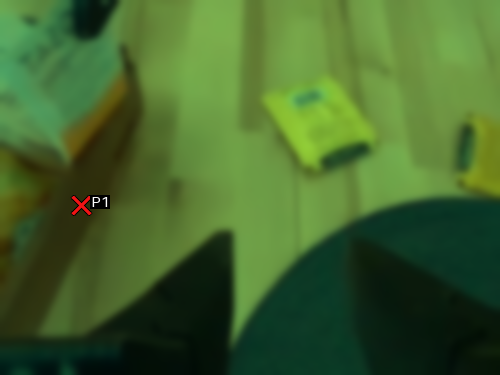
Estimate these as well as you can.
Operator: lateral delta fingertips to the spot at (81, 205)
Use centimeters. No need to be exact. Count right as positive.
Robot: -11
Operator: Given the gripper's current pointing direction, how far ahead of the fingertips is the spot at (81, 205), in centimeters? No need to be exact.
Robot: 13
